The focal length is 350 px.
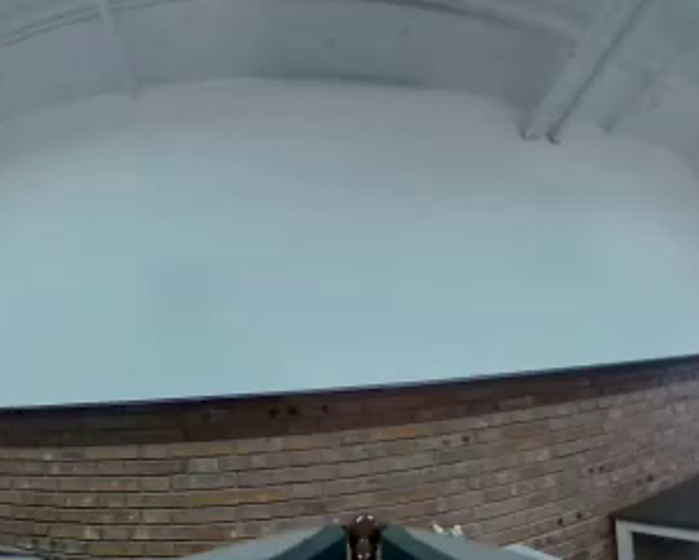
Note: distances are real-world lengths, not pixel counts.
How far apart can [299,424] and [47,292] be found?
111.8 centimetres

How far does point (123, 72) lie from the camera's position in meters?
1.570

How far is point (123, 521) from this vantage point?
914mm

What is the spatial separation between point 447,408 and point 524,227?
903mm

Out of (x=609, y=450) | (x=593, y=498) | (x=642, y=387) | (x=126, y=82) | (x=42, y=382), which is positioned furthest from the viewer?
(x=126, y=82)

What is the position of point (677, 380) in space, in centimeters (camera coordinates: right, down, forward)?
(182.0, 45.7, 143.7)

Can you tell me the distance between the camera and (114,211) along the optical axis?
4.373ft

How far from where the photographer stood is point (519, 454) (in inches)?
46.35

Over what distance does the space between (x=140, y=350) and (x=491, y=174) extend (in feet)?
5.569

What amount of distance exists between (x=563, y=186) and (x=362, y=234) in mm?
1188

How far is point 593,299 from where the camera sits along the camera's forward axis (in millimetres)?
1405

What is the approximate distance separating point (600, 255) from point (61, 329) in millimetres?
2365

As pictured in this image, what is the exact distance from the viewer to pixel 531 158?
178.2 centimetres

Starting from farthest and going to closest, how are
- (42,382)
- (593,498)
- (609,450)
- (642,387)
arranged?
(642,387) → (609,450) → (593,498) → (42,382)

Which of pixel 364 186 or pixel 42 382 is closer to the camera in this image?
pixel 42 382

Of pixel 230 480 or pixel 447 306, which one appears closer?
pixel 230 480

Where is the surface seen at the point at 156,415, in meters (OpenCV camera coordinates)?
(-0.713, 0.464, 1.113)

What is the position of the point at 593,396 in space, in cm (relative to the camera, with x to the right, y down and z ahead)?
(112.7, 48.9, 133.2)

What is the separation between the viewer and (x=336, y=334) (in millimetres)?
1188

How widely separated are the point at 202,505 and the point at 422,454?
816 mm

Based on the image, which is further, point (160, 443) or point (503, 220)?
point (503, 220)

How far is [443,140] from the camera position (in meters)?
1.732

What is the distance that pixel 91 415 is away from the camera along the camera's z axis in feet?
3.542
